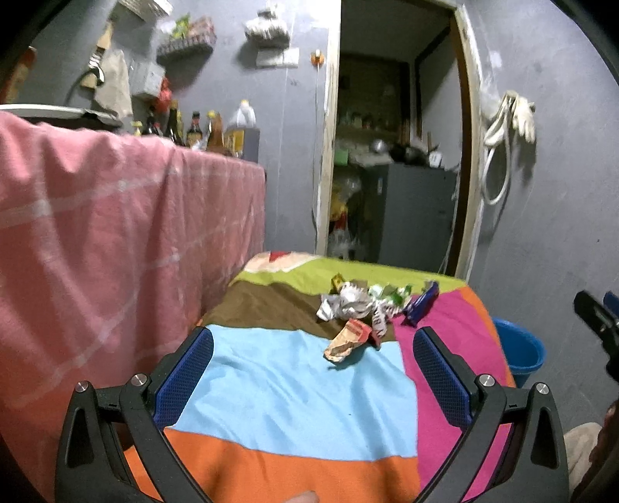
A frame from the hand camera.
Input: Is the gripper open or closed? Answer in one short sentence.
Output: The gripper is open.
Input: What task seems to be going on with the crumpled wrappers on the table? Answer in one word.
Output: Cleaning
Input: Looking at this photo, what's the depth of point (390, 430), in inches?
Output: 6.1 inches
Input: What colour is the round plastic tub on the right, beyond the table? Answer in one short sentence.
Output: The tub is blue.
